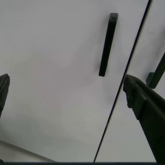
Operator: Measure the cabinet doors seen at (x=48, y=69) to the spot at pixel (x=117, y=48), straight line. Use centimetres. Tell me briefly.
Robot: 14.2cm or so.
Operator: Checking: how far is the spot at pixel (x=67, y=85) from my camera right now in centimetres? Tell me briefly.
Robot: Approximately 32.7cm.
Operator: Camera-to-cabinet doors seen at (x=48, y=69) range in centimetres? Answer in a sentence.
Robot: It's roughly 31.2cm from the lens.
Operator: Depth to the spot at pixel (x=106, y=100), please. Use centimetres. Answer in a sentence.
Robot: The depth is 33.1cm.
Operator: Does the camera see the spot at pixel (x=58, y=21) at a greater distance than the spot at pixel (x=72, y=93)? (Y/N)
Robot: N.
Operator: Which sits closer to the camera, the spot at pixel (x=48, y=86) or the spot at pixel (x=117, y=48), in this frame? Answer in a sentence.
Robot: The spot at pixel (x=117, y=48) sits closer.
Operator: Estimate depth: the spot at pixel (x=158, y=74). Use centimetres. Tell me briefly.
Robot: 24.9cm or so.
Operator: distance the spot at pixel (x=67, y=85) and the spot at pixel (x=106, y=100)
Use centimetres. Answer in a sentence.
Robot: They're about 8.8cm apart.
